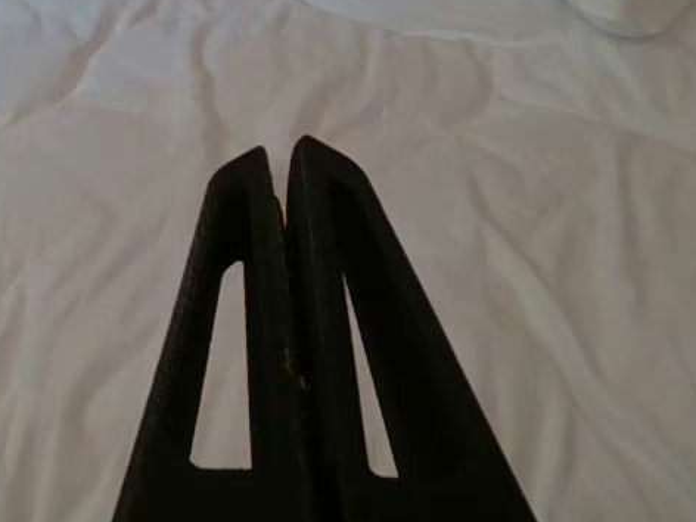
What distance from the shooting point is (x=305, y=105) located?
2.233ft

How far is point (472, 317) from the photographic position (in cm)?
55.0

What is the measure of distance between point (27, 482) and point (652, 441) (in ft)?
1.029

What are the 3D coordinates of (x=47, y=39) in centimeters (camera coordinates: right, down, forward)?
(-23.4, -17.4, 71.7)

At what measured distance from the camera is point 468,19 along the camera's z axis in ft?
2.547

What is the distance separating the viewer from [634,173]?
2.142 feet

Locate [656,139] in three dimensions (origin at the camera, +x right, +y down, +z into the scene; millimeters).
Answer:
(204, -83, 680)

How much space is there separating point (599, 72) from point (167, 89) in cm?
31.6

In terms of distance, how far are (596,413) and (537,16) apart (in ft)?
1.245

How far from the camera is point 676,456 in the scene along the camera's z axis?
20.03 inches

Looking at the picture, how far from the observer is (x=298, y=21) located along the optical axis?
0.762 meters

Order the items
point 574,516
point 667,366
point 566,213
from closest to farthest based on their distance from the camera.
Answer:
point 574,516
point 667,366
point 566,213

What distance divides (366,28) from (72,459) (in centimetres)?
43.1

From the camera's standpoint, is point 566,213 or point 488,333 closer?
point 488,333

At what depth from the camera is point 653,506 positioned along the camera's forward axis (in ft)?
1.617

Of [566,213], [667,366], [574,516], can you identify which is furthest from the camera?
[566,213]

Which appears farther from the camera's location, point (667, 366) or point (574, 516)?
point (667, 366)

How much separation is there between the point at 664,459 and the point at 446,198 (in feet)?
0.662

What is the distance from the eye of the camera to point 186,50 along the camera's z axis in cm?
71.9

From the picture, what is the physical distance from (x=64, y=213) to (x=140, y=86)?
5.64 inches

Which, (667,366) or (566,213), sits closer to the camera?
(667,366)

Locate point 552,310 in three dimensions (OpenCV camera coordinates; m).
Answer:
(0.111, 0.026, 0.560)

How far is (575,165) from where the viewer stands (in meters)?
0.653
